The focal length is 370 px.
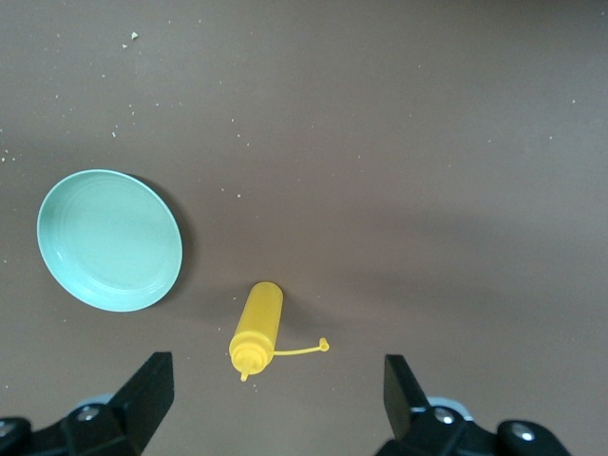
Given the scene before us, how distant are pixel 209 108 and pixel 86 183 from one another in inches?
7.57

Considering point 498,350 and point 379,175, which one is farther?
point 498,350

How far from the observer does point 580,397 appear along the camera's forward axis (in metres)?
0.537

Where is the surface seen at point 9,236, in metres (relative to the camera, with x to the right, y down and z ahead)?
(-0.426, 0.009, 0.522)

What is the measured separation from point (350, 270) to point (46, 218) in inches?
16.34

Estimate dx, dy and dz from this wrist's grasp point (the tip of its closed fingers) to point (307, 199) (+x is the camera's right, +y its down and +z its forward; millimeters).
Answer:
(12, -100, 318)

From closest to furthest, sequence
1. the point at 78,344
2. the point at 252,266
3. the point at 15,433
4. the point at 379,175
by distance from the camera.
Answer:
the point at 15,433
the point at 379,175
the point at 252,266
the point at 78,344

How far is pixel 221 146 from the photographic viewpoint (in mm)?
470

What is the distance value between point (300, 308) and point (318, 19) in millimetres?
371

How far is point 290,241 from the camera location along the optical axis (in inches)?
19.65

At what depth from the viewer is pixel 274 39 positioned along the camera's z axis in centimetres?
43.4

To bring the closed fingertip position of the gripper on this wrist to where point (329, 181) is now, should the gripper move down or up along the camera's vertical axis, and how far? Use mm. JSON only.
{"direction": "up", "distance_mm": 121}

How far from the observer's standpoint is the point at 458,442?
95 millimetres

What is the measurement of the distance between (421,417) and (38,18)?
0.582 m

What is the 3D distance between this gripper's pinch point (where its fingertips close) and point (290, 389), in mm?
439

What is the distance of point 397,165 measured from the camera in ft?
1.524

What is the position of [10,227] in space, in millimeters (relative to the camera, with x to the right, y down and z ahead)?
(-421, -3, 518)

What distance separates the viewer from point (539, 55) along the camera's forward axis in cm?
42.3

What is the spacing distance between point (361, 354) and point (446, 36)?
0.431 metres

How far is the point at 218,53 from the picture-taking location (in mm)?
441

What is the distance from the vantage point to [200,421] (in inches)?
23.19

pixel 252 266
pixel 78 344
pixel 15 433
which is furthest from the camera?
pixel 78 344

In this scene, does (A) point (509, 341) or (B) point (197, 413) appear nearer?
(A) point (509, 341)

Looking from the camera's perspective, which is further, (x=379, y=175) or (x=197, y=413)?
(x=197, y=413)

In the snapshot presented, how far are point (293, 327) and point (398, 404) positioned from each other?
41.9cm

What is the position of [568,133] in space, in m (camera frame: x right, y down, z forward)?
(0.319, -0.117, 0.443)

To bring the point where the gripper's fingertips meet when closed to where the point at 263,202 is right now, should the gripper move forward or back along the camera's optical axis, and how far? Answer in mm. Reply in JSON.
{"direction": "forward", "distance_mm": 323}
